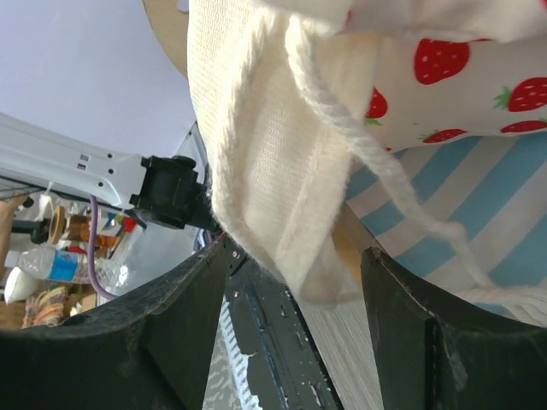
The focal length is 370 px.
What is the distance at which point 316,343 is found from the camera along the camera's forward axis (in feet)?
1.18

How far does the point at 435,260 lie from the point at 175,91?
0.67m

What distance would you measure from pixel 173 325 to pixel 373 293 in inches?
2.59

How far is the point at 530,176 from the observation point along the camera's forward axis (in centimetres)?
17.6

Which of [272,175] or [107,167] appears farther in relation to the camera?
[107,167]

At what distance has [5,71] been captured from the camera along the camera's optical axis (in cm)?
63.7

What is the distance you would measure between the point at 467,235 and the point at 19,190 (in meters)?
0.82

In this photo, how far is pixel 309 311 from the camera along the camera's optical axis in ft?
1.25

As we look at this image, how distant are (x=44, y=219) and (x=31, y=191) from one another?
0.69 metres

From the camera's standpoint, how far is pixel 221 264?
148 millimetres

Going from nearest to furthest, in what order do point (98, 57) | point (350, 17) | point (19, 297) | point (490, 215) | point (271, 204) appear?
1. point (350, 17)
2. point (271, 204)
3. point (490, 215)
4. point (98, 57)
5. point (19, 297)

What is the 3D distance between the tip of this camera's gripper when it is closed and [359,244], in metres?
0.08

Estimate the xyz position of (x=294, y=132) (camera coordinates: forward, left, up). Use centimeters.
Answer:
(8.3, -0.5, 1.6)

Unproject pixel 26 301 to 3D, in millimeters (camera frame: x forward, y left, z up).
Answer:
(3568, 2286, -896)

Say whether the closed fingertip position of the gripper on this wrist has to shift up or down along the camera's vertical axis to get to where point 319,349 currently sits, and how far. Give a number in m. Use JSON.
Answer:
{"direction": "down", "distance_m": 0.121}

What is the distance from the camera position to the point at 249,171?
0.09 metres

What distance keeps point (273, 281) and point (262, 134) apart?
14.64 inches

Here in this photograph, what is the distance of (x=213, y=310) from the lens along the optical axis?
0.13 meters

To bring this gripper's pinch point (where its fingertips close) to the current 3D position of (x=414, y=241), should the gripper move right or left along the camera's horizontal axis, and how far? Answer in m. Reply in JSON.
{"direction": "right", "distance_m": 0.074}

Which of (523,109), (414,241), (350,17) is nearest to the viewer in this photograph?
(350,17)

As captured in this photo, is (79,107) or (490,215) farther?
(79,107)

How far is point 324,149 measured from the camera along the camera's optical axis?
8.3 centimetres

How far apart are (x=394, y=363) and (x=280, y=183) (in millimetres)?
59

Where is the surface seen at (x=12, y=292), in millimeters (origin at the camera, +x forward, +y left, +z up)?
(3172, 2146, -724)

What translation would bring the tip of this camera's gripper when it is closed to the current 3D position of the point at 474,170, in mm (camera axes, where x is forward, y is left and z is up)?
(51, -106, 39)

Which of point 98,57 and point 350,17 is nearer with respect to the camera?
point 350,17

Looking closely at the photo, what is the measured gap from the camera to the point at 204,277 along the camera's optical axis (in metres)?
0.12
